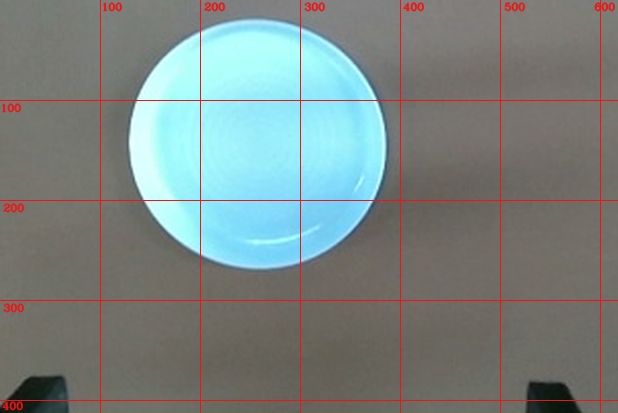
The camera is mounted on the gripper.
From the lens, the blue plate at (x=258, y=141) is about 22.8 inches away.
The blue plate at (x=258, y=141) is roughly 7.3 inches across.
